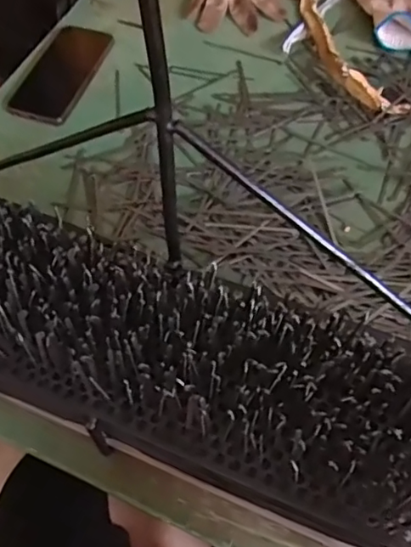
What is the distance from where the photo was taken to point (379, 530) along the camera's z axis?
0.350m

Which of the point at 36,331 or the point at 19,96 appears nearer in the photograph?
the point at 36,331

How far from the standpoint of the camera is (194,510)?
43.7 centimetres

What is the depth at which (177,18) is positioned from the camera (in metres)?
0.765

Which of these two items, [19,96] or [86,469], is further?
[19,96]

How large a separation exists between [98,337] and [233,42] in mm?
508

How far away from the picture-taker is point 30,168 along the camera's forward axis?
0.632 meters

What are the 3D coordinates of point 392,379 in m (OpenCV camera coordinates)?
(0.121, 0.068, 0.360)

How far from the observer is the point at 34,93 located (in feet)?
2.290

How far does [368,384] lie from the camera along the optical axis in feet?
1.189

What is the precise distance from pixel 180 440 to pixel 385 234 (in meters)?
0.316

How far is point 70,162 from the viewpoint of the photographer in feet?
2.123

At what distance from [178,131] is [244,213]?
0.804 feet

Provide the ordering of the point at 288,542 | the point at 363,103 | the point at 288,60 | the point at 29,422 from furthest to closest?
the point at 288,60, the point at 363,103, the point at 29,422, the point at 288,542

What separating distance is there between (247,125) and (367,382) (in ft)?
1.299

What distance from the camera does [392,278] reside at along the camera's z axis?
21.01 inches

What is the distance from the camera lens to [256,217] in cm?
57.5

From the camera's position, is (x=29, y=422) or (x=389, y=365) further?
(x=29, y=422)

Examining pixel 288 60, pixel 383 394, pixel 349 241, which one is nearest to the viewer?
pixel 383 394

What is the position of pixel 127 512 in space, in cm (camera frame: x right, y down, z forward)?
(-14.0, 43.1, 99.9)

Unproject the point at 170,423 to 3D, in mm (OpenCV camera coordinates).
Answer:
(-25, 107, 396)

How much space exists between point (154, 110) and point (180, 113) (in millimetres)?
348

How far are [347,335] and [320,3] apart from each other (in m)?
0.569
